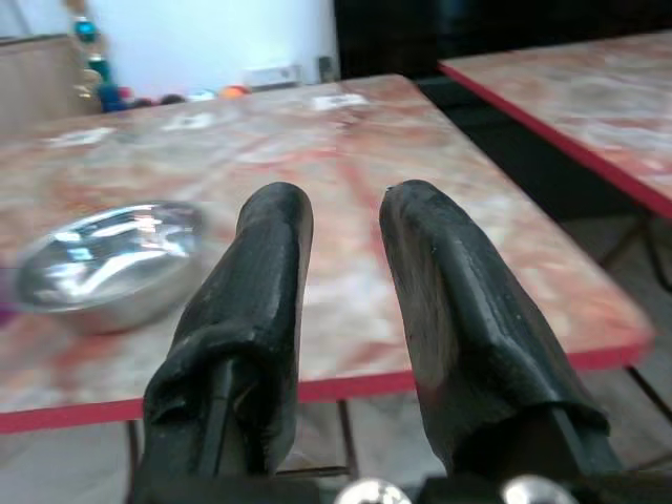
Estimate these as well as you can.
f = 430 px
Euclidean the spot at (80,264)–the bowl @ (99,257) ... 15 mm.
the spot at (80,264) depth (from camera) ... 343 mm.
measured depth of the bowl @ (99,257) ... 352 mm.
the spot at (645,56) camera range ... 834 mm.
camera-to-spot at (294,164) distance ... 559 mm.
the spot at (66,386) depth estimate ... 265 mm.
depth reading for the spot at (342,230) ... 392 mm.
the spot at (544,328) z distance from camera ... 67 mm.
